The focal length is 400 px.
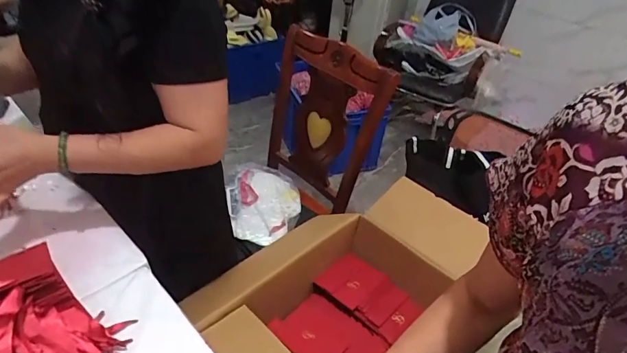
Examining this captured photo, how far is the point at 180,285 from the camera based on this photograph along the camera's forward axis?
0.937 m

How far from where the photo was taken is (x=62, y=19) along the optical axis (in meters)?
0.589

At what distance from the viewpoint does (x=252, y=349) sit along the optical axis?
0.774m

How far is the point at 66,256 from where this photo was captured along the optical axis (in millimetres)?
632

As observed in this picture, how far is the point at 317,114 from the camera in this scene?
4.195ft

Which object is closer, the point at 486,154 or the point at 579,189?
the point at 579,189

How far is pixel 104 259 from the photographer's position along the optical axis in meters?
0.655

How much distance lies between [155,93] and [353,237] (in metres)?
0.626

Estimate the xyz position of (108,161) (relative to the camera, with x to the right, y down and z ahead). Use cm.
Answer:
(-31.3, -2.2, 61.3)

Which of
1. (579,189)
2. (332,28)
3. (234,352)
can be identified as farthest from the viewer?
(332,28)

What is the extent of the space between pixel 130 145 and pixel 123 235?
184mm

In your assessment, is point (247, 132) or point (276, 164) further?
point (247, 132)

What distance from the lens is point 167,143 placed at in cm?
63.0

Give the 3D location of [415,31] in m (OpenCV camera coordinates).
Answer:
(0.513, -0.731, 2.028)

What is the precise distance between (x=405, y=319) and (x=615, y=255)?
89.7cm

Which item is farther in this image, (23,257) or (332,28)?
(332,28)

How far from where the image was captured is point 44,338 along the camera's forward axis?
0.487 m

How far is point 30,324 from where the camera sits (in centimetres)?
48.0

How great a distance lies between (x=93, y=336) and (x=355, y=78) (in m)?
0.899

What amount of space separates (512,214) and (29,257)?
0.656 meters

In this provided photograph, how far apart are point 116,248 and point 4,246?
19.8 cm

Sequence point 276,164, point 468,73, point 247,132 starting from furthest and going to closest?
point 247,132 > point 468,73 > point 276,164

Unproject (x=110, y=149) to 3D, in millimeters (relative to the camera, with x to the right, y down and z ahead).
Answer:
(-305, -41, 606)
